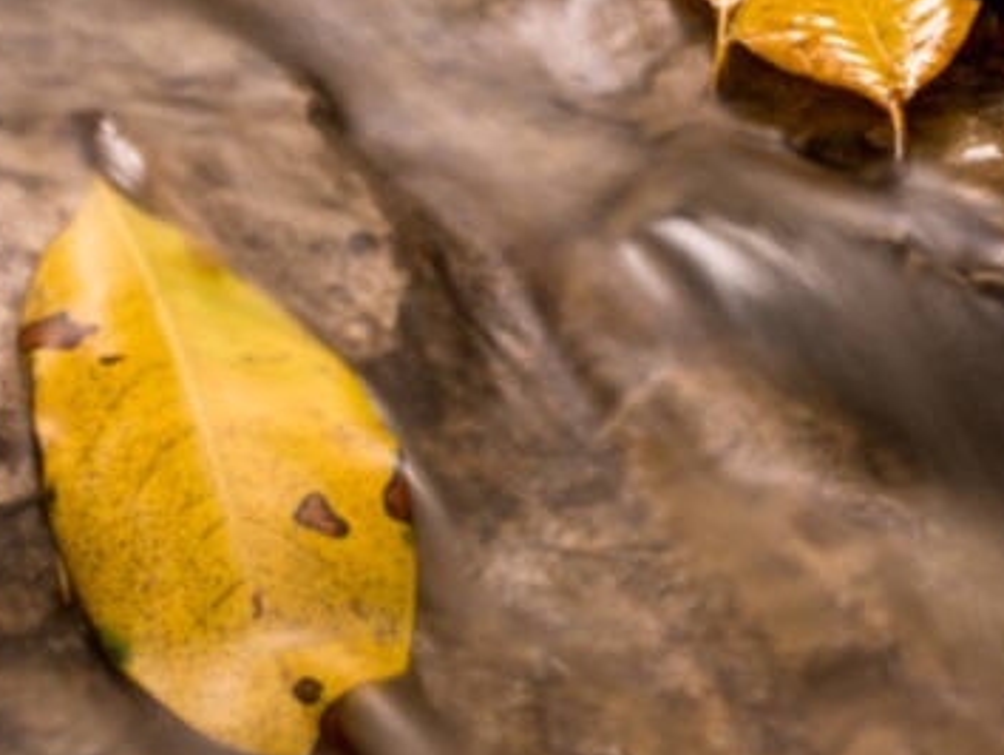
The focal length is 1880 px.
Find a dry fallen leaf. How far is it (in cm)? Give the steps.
Pixel: (214, 486)
Edge pixels: (89, 197), (316, 742)
Size in the image = sqrt((316 - 89)^2 + (742 - 197)^2) = 590 px
Actual size: about 10.5 cm
Depth = focal length * actual size / size in the image = 1880 * 10.5 / 590 = 33.5 cm
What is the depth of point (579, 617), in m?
0.35
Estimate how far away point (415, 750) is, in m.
0.32
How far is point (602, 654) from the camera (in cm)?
34.8
